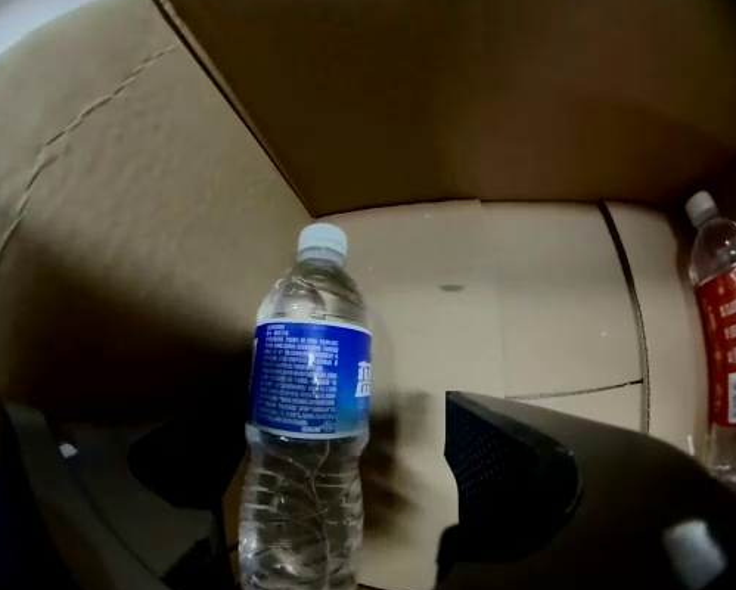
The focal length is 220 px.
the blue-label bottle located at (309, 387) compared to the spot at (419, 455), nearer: The blue-label bottle located at (309, 387).
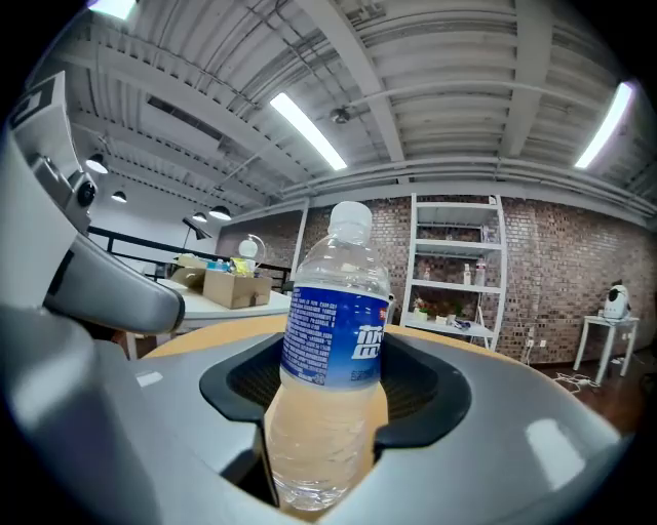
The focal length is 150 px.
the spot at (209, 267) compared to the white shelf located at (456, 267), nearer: The spot at (209, 267).
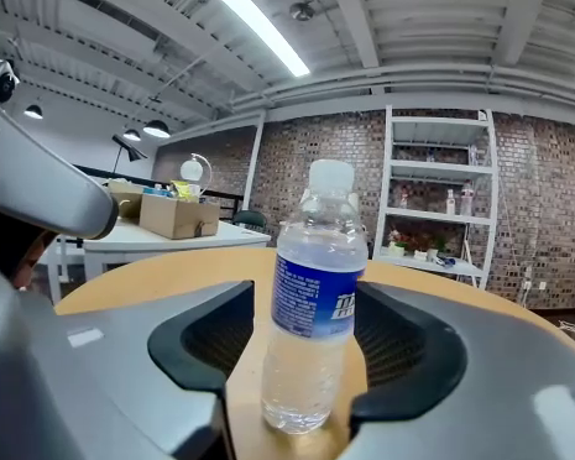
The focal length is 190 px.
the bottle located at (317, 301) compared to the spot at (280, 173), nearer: The bottle located at (317, 301).
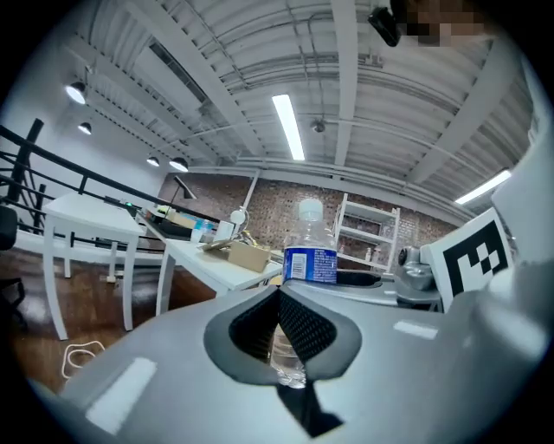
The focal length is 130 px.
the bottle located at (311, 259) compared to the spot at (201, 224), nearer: The bottle located at (311, 259).
